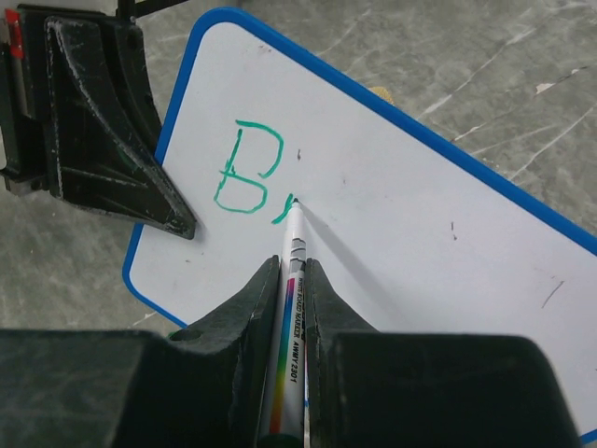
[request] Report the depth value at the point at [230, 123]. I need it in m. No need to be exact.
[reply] About 0.19 m.
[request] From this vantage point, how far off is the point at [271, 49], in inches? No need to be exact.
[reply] Roughly 6 in.
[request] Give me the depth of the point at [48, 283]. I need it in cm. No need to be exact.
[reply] Depth: 37 cm.
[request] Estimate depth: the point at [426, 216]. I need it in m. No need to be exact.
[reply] It's roughly 0.18 m from the lens.
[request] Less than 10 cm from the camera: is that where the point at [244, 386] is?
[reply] Yes.
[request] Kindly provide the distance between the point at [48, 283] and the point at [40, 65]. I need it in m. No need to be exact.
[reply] Just about 0.28 m.
